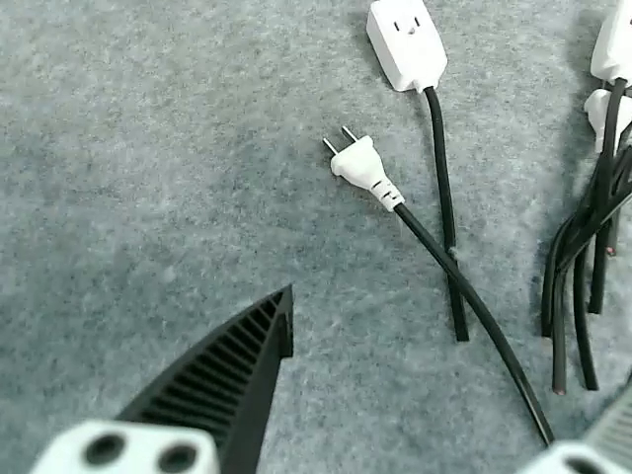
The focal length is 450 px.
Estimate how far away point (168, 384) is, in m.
0.090
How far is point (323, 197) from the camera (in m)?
0.223
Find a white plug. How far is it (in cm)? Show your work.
Pixel: (405, 37)
Edges: (378, 55), (436, 30)
Apparent size = √((436 − 378)² + (55 − 30)²) = 63 px
Actual size ≈ 3.3 cm
Depth = focal length × actual size ÷ apparent size = 450 × 3.3 ÷ 63 = 23.6 cm
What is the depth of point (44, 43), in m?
0.255
